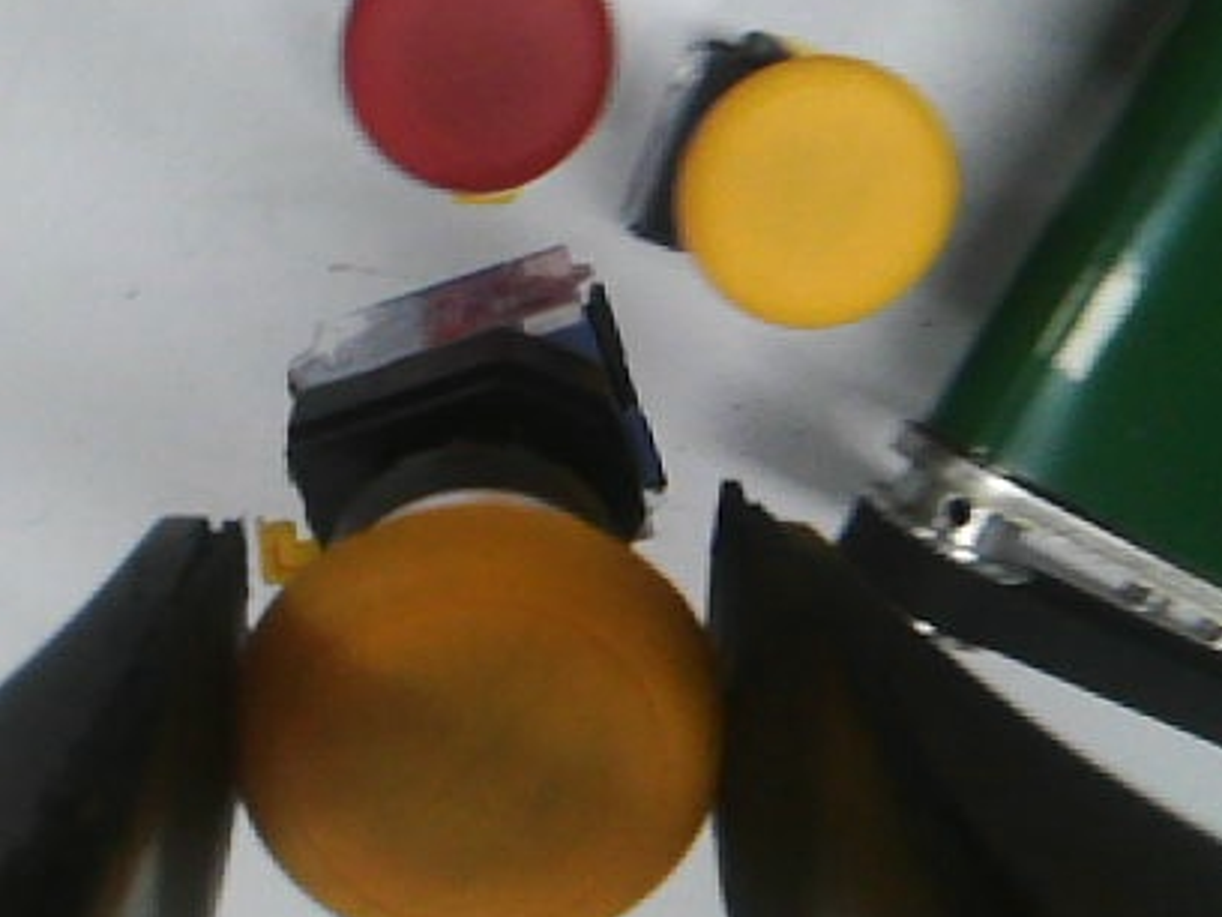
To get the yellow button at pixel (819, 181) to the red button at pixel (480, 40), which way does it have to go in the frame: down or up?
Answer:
up
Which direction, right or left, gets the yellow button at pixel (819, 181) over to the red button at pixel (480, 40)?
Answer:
left
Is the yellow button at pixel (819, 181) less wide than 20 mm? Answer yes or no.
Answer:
no
